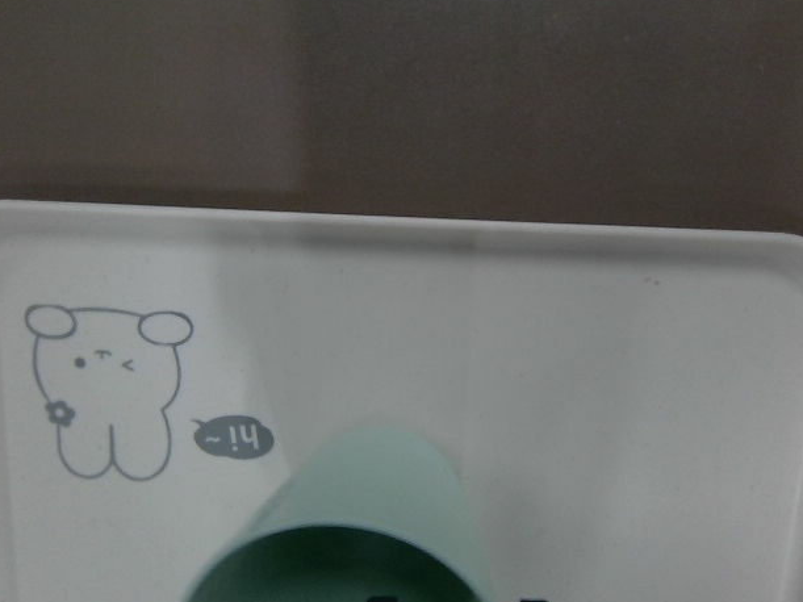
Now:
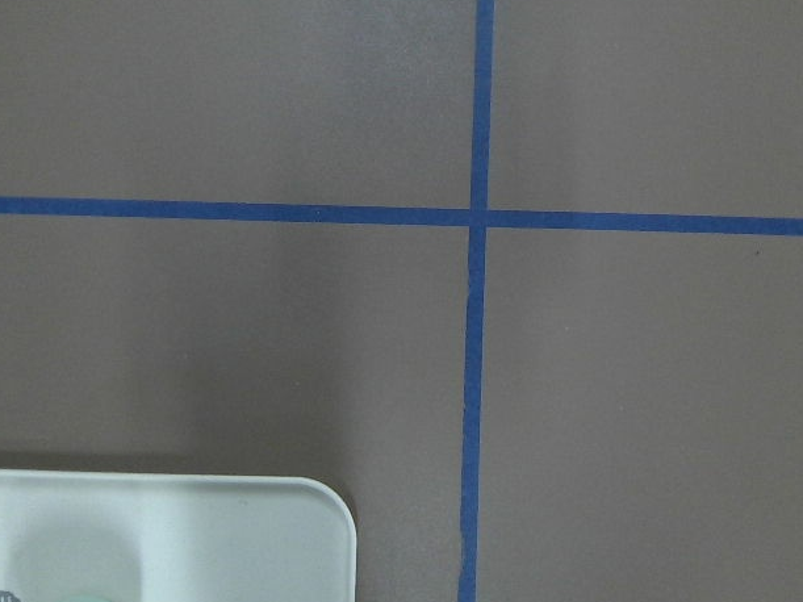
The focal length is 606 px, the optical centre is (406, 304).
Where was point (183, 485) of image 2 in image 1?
[551, 251]
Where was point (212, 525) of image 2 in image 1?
[596, 317]
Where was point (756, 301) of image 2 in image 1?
out of view
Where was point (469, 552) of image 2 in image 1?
out of view
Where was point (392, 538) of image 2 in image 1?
out of view
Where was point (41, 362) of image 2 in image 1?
[293, 22]
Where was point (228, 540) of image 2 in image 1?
[621, 344]
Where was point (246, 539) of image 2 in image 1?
[654, 342]
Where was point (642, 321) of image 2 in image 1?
out of view
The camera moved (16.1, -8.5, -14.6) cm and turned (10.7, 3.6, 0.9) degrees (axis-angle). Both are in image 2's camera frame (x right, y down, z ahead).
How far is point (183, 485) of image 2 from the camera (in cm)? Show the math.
In image 1: (551, 251)
Lens distortion: small
Corrected for the turn = (551, 251) rotated by (-10.7, -3.6, -0.9) degrees = (511, 363)
Parallax in x = 511 − 183 = 328 px
Pixels from centre = 511 − 406 = 105 px
Depth = (focal length × move right − pixels from centre × move ahead) ÷ parallax = (606 × 16.1 − 105 × (-14.6)) ÷ 328 = (9756.6 − (-1533)) ÷ 328 = 11289.6 ÷ 328 = 34.4 cm
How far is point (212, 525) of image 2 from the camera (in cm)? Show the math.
In image 1: (596, 317)
Lens distortion: small
Corrected for the turn = (596, 317) rotated by (-10.7, -3.6, -0.9) degrees = (559, 428)
Parallax in x = 559 − 212 = 347 px
Pixels from centre = 559 − 406 = 153 px
Depth = (focal length × move right − pixels from centre × move ahead) ÷ parallax = (606 × 16.1 − 153 × (-14.6)) ÷ 347 = (9756.6 − (-2233.8)) ÷ 347 = 11990.4 ÷ 347 = 34.6 cm
